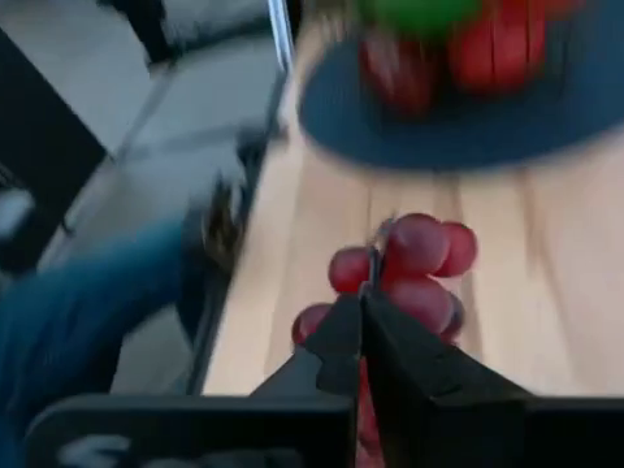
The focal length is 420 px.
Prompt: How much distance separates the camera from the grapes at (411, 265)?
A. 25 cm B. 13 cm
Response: B.

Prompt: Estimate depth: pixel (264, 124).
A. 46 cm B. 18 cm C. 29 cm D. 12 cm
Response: A.

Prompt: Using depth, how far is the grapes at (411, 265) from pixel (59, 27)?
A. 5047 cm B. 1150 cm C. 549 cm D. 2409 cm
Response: C.

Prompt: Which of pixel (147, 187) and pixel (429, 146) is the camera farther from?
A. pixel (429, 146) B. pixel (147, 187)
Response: B.

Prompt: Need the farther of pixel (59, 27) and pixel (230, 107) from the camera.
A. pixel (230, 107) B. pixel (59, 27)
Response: B.

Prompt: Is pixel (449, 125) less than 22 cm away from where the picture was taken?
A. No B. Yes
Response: A.

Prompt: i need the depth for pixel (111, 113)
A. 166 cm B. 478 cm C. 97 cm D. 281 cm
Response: D.

